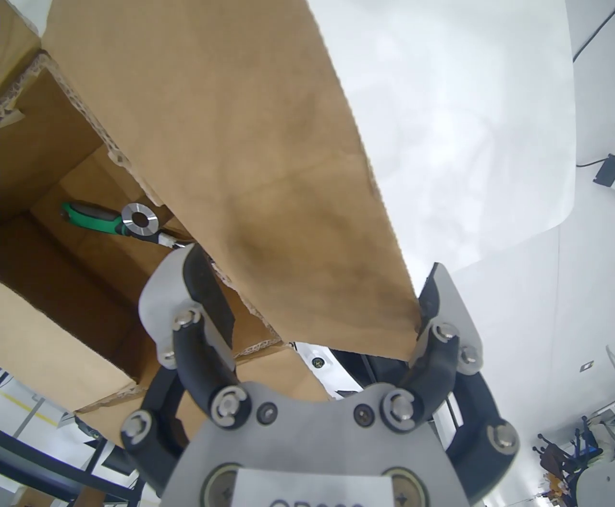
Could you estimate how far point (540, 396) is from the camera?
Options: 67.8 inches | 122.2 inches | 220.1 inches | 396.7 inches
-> 67.8 inches
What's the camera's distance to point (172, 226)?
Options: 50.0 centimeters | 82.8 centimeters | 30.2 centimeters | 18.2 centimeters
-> 30.2 centimeters
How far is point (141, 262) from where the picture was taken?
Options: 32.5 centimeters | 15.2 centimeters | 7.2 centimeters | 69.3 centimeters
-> 32.5 centimeters
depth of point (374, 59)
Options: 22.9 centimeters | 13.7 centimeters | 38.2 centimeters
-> 22.9 centimeters
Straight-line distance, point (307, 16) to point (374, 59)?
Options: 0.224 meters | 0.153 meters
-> 0.224 meters
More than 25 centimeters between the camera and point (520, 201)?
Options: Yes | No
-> Yes
